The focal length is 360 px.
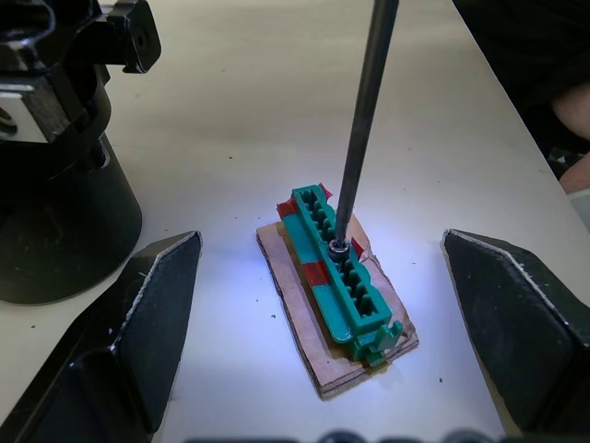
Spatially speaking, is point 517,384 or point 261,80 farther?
point 261,80

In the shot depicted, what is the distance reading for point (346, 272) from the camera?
0.293ft

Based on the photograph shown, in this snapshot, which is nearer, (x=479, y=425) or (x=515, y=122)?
(x=479, y=425)

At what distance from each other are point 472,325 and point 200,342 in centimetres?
6.8

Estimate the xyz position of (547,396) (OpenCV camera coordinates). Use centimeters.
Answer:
(4.4, 3.1, 6.3)

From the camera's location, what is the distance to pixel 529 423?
6.6cm

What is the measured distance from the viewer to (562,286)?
6.6 cm

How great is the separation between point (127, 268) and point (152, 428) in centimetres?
3.1

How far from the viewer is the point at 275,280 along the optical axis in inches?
4.07

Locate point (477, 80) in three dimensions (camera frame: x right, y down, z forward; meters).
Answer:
(0.090, -0.069, 0.178)

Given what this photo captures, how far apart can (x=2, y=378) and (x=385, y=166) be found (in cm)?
12.8

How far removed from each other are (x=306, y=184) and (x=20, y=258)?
0.08 metres

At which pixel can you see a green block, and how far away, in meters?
[340, 274], 0.087 meters

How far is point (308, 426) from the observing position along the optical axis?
80mm

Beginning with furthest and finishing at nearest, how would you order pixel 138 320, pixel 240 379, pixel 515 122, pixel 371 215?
pixel 515 122, pixel 371 215, pixel 240 379, pixel 138 320

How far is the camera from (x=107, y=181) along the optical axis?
93 mm

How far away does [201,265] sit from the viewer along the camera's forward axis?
0.352 feet

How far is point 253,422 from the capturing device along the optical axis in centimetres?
8.0
